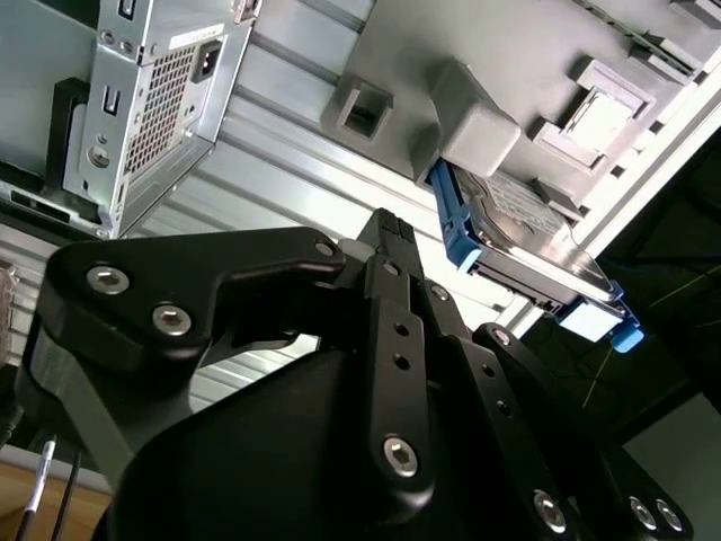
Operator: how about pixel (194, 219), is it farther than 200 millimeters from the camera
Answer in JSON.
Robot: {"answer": true}
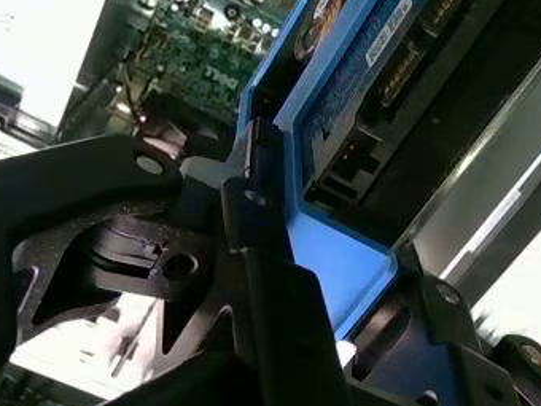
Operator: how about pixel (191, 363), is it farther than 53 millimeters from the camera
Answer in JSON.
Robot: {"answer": true}
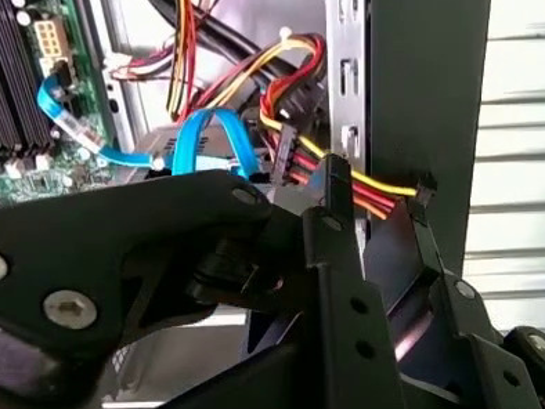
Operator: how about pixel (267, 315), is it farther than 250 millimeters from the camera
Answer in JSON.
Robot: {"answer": false}
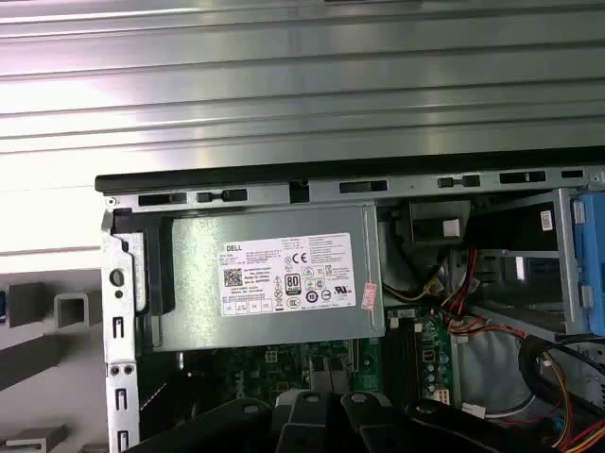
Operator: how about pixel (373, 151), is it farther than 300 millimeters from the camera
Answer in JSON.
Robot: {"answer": true}
